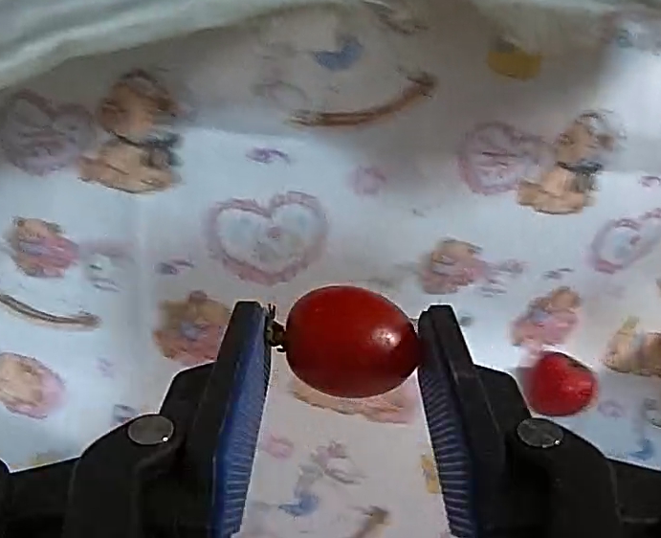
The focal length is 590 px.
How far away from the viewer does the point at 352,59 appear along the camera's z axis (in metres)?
0.145

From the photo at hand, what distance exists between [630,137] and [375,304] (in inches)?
4.46

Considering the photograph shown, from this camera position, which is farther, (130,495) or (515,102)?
(515,102)

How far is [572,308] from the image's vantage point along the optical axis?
0.736ft

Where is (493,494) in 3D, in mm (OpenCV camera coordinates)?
(22, 32, 77)

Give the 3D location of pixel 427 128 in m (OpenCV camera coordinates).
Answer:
(0.027, -0.039, 0.160)

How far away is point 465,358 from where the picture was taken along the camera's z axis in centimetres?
10.3

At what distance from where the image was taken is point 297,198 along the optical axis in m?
0.170

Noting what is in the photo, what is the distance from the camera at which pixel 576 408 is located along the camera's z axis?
0.201 meters

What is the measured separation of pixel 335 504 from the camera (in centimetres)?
18.3

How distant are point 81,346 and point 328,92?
0.122 metres

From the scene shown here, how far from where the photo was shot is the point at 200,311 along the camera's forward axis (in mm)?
191

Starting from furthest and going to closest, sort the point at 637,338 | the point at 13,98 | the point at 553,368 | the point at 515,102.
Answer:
1. the point at 637,338
2. the point at 553,368
3. the point at 515,102
4. the point at 13,98

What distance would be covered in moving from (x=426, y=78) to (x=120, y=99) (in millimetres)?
82

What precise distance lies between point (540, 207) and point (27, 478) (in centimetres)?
16.4

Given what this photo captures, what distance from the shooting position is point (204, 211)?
0.553 feet

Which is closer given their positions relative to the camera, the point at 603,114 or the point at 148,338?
the point at 603,114

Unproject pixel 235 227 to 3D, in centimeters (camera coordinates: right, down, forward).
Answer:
(-2.8, -1.2, 17.3)

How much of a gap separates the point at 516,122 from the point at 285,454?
13.1 cm

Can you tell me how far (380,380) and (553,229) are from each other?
0.103 metres

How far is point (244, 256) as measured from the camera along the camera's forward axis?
0.590ft

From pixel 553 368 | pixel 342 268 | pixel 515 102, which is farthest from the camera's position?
pixel 553 368

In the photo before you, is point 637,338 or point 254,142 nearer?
point 254,142
